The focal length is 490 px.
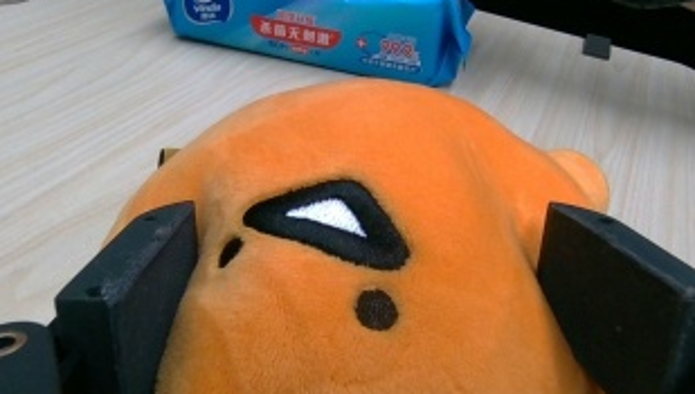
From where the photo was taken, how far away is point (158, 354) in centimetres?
7.3

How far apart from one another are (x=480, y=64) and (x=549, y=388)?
327mm

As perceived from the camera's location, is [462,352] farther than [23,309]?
No

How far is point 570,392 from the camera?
0.081 meters

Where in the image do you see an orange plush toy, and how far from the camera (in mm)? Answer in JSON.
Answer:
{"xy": [378, 145], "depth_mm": 91}

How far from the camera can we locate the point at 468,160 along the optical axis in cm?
10.0

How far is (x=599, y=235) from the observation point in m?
0.081

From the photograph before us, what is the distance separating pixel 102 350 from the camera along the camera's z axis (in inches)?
2.42

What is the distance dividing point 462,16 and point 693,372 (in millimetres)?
297

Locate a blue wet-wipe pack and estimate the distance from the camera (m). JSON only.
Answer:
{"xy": [322, 10], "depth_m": 0.307}

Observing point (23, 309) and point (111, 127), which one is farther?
point (111, 127)

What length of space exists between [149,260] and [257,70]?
26.9 centimetres

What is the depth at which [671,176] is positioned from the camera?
0.932ft

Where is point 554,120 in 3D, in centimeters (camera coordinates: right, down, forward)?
(13.2, -4.9, 31.8)

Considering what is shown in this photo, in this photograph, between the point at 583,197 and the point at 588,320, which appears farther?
the point at 583,197

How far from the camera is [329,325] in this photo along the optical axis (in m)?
0.073

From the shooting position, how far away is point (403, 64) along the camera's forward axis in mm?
318

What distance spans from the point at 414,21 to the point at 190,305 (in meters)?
0.265

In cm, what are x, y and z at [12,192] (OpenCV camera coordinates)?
(-14.9, -0.2, 20.9)
